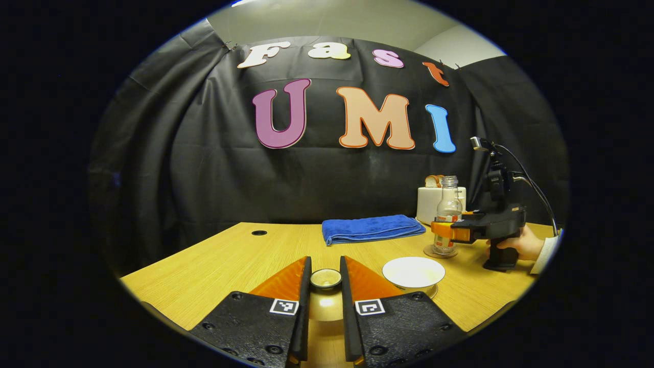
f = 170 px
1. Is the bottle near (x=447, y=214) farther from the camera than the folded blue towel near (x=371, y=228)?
no
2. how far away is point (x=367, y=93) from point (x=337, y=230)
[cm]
65.5 cm
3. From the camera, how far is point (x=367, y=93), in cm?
60.4 cm
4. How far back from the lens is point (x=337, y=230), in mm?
484 mm
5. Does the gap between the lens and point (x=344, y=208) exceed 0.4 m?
yes
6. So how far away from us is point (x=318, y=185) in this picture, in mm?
633 mm
